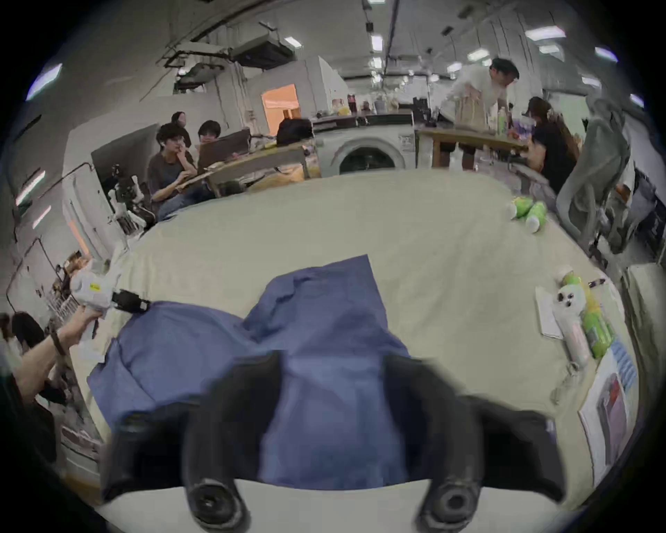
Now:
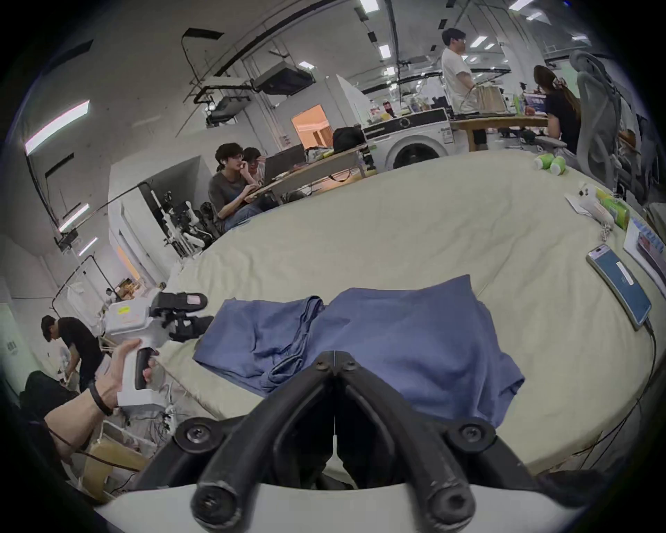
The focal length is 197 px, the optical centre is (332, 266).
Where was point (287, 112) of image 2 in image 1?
[258, 87]
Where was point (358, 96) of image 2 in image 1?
[335, 82]
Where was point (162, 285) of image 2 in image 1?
[106, 263]
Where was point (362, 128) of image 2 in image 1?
[312, 122]
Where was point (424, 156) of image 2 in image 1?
[380, 160]
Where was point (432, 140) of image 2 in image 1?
[389, 145]
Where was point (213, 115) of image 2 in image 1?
[182, 81]
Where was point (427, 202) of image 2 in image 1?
[328, 262]
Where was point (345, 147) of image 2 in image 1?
[289, 141]
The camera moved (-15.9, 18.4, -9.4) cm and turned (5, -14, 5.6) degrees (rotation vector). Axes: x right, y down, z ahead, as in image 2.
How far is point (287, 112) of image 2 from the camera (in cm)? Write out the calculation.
Match in image 1: (258, 87)
Lens distortion: too large to triangulate
Depth by eye ≈ 502.1 cm
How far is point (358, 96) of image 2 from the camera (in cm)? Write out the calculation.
Match in image 1: (335, 82)
Lens distortion: too large to triangulate
Depth by eye ≈ 529.0 cm
